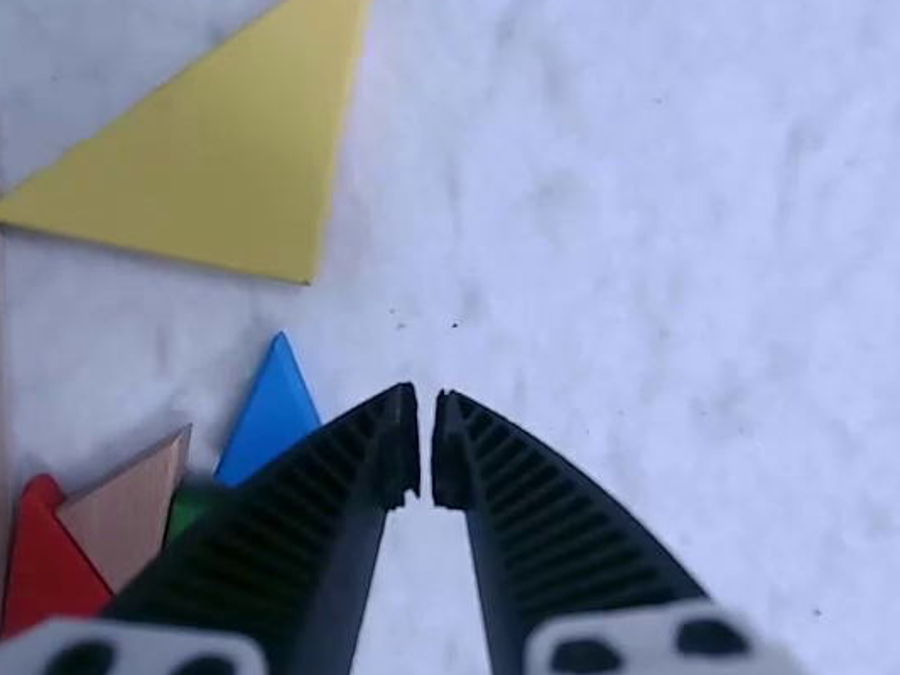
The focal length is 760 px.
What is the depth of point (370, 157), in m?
0.162
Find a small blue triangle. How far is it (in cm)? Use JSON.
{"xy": [282, 400], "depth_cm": 16.6}
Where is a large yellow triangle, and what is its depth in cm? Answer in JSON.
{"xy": [211, 164], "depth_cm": 15.5}
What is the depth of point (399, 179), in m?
0.162
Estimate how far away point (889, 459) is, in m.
0.172
